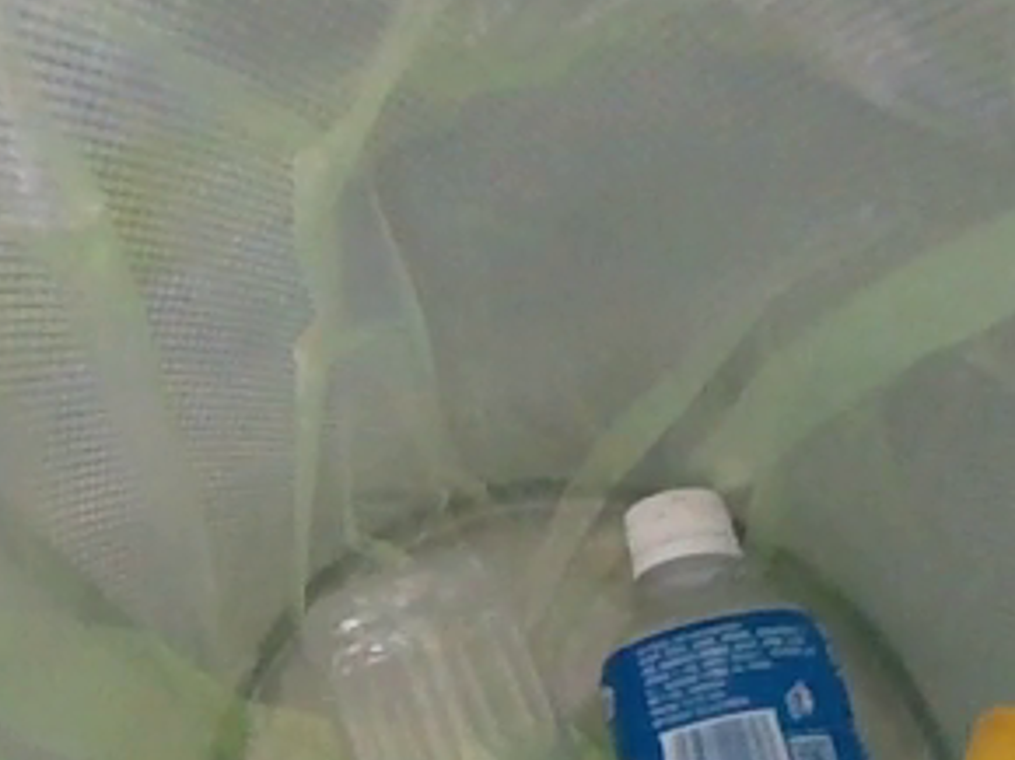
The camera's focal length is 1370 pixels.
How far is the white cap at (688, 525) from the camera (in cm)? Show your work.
Real size ~ 2.9 cm
Edges: (629, 537), (729, 517)
Apparent size = sqrt((729 - 629)**2 + (537 - 517)**2) = 102 px
Distance = focal length * real size / apparent size = 1370 * 2.9 / 102 = 39.0 cm
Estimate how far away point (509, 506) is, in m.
0.435
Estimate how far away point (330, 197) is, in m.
0.285
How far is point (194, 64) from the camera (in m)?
0.248
